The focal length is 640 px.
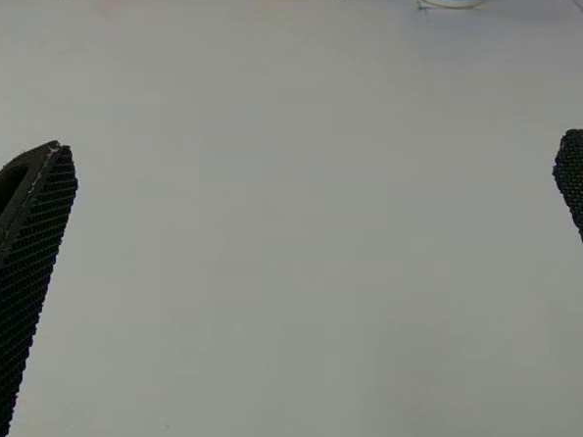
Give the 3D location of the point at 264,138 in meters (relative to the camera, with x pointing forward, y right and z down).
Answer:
(0.368, -0.016, -0.046)

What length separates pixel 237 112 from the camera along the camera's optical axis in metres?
0.388

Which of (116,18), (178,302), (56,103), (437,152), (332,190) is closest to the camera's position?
(178,302)

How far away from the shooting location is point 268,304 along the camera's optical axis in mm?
275

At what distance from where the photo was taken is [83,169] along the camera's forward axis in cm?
33.9

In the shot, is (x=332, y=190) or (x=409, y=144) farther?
(x=409, y=144)

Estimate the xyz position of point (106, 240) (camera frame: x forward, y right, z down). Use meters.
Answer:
(0.300, -0.088, 0.010)

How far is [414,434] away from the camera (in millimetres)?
233

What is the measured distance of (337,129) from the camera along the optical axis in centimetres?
37.7

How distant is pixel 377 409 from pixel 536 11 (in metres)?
0.399

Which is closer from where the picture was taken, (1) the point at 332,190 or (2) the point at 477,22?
(1) the point at 332,190

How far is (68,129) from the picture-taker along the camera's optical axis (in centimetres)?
36.7

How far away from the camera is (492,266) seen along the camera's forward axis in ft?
0.978

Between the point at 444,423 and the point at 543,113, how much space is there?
0.776 feet

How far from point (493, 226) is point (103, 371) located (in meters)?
0.194

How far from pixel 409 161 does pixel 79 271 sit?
0.604 ft

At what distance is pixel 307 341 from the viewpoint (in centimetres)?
26.2

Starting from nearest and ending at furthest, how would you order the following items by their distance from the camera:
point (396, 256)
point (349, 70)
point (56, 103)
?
1. point (396, 256)
2. point (56, 103)
3. point (349, 70)

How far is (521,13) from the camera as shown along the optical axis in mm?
513

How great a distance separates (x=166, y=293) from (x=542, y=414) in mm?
156

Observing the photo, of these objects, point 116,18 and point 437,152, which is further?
point 116,18

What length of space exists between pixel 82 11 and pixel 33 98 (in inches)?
5.13

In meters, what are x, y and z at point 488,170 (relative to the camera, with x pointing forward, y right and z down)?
(0.353, 0.107, -0.026)
